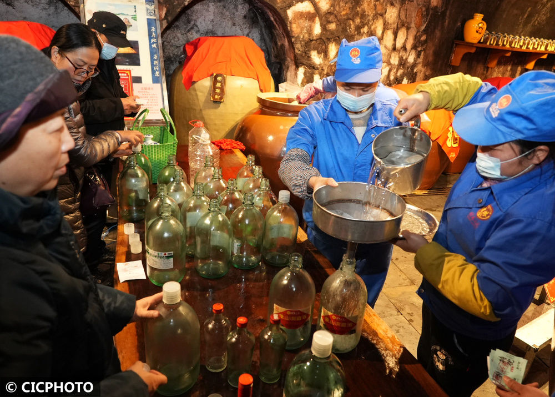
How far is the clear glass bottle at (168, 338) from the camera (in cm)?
113.1
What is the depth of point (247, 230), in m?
1.744
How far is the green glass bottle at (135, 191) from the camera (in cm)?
214.6
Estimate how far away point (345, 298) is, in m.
1.295
